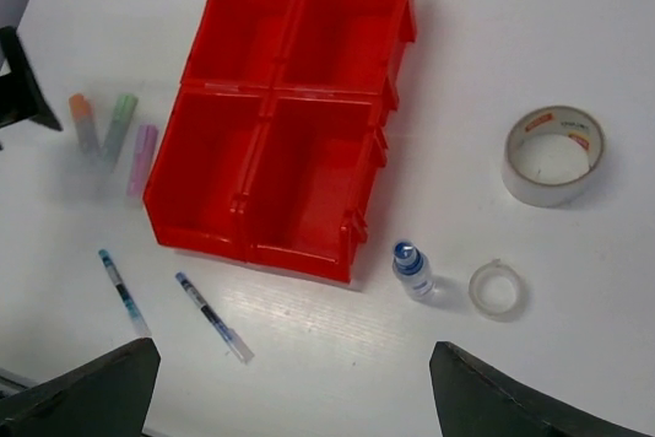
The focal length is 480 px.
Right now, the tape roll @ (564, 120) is forty-three centimetres from the gripper tips.
